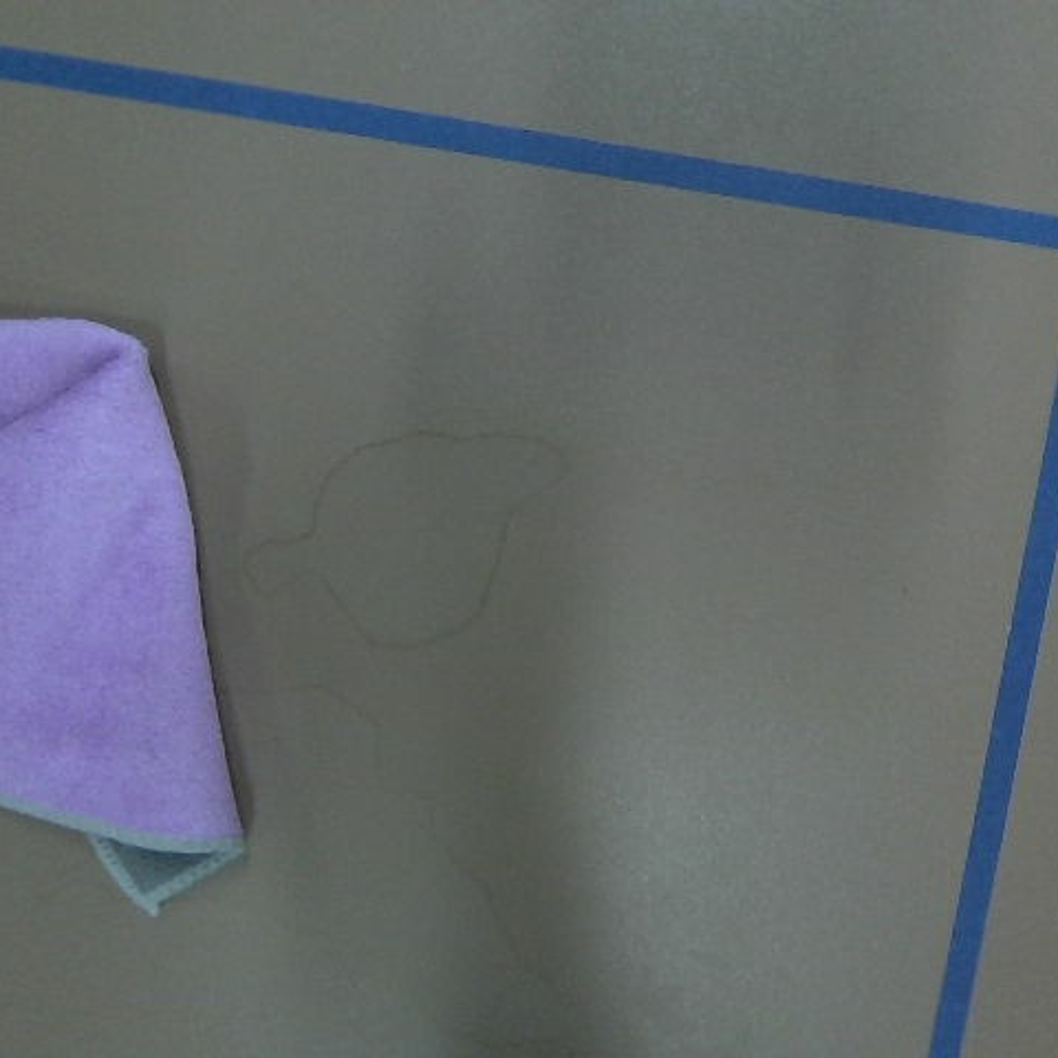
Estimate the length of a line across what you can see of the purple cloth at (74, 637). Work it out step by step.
Real size ≈ 15.3 cm
Edges: (74, 322), (74, 827)
Apparent size = 827 - 322 = 505 px
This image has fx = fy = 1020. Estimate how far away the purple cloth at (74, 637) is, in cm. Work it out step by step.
Distance = focal length × real size / apparent size = 1020 × 15.3 / 505 = 30.9 cm
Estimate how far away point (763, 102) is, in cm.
31.4
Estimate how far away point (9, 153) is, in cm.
31.9
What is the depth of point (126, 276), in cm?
32.0
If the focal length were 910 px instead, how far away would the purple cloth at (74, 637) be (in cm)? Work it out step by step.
Distance = focal length × real size / apparent size = 910 × 15.3 / 505 = 27.6 cm
